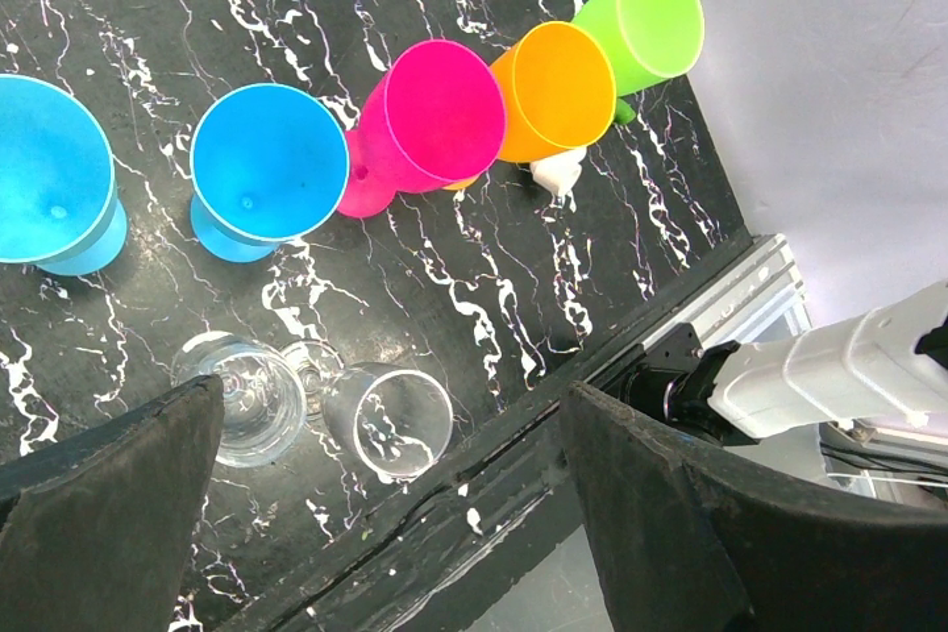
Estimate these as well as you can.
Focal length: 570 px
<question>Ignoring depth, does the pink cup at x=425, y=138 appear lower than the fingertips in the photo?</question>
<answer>No.</answer>
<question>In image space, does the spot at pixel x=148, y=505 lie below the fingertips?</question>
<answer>Yes.</answer>
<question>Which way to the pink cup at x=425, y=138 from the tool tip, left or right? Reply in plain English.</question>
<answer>Right, judging by the image.</answer>
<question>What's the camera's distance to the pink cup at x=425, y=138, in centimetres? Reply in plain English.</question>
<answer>It's roughly 41.0 centimetres from the lens.</answer>
